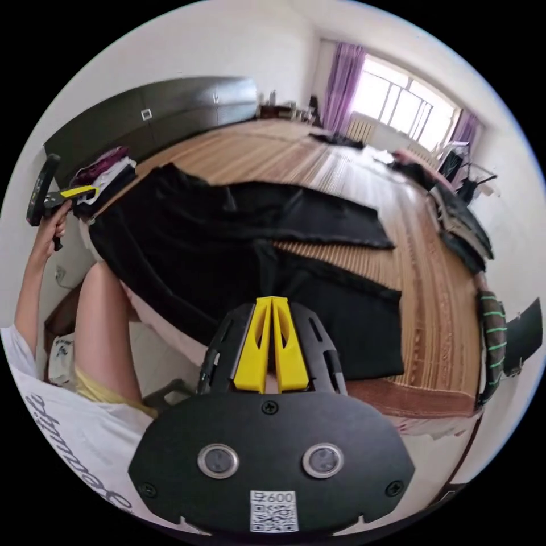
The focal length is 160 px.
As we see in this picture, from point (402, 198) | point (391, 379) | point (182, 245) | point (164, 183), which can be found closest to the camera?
point (391, 379)

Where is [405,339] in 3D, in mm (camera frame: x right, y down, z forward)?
(259, 119, 237)

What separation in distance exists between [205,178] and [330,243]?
1.528ft

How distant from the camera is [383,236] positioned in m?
0.384

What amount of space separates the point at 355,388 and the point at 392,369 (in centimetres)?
7.7

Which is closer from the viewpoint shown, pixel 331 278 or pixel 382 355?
pixel 382 355

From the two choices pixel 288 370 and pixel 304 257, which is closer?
pixel 288 370

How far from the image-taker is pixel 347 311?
26.6 cm

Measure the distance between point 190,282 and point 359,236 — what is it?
400 millimetres

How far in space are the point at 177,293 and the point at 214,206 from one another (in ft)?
0.737

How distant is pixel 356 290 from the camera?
0.288 m

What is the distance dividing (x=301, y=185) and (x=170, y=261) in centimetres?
42.3

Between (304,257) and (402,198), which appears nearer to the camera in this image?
(304,257)

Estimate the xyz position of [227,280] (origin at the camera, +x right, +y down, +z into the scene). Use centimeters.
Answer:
(-7.9, 0.3, 26.3)

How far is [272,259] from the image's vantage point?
0.972ft

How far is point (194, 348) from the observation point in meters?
0.234

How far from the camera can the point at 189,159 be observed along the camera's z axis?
54.7cm

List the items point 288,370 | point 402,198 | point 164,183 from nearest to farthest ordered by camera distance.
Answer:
1. point 288,370
2. point 164,183
3. point 402,198

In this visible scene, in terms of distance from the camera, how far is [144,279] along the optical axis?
0.799 feet

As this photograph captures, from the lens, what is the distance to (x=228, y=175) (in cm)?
47.1

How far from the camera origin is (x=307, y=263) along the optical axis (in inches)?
12.11

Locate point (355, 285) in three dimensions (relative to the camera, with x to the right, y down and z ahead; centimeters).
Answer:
(16.2, 1.4, 29.4)

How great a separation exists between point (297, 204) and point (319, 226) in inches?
3.56
